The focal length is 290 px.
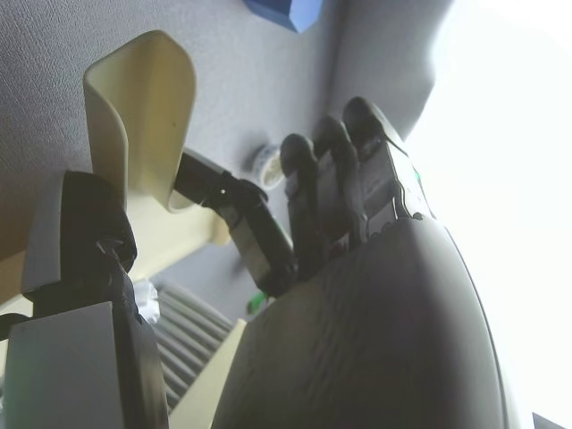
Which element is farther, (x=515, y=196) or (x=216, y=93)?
(x=515, y=196)

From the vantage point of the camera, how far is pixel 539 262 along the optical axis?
37.0 cm

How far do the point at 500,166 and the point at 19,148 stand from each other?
369 mm

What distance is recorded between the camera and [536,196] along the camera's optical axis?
310 millimetres

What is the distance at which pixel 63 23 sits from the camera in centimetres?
10.6

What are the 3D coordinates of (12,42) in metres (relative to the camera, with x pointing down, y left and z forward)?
(-0.064, 0.100, 0.096)

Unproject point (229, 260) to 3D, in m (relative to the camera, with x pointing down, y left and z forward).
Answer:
(0.037, 0.087, 0.334)

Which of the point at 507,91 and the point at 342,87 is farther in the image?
the point at 342,87

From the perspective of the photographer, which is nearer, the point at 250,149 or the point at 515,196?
the point at 250,149

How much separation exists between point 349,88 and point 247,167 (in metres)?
0.14

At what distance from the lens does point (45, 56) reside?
0.349ft

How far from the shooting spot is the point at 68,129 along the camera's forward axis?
127mm

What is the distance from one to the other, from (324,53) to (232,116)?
118mm

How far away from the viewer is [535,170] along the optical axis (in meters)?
0.29

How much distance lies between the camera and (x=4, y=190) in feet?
0.39

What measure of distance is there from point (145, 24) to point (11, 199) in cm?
9.6

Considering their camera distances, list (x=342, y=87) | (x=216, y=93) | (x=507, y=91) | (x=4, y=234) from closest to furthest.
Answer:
(x=4, y=234)
(x=216, y=93)
(x=507, y=91)
(x=342, y=87)

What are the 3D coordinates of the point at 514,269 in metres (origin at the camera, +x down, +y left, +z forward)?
(0.056, -0.282, 0.397)

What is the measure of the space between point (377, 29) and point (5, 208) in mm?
279

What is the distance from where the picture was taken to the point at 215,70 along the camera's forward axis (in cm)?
17.8

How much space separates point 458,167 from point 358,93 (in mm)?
139

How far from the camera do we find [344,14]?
258 millimetres

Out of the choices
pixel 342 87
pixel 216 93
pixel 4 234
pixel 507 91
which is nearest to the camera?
pixel 4 234
